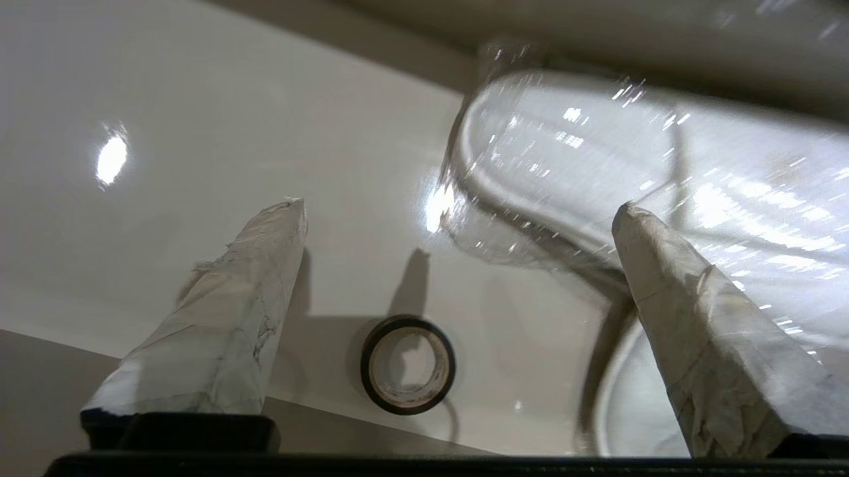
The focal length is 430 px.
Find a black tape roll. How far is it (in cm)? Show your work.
Location: (408, 403)
Endpoints: (385, 409), (429, 322)
Size in pixels = sqrt((429 - 385)^2 + (409 - 322)^2) = 97 px
Real size ≈ 6.3 cm
Distance from the camera = focal length * real size / size in pixels = 430 * 6.3 / 97 = 27.9 cm
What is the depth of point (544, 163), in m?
0.256
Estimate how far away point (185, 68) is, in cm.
26.9
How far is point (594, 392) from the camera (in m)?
0.312
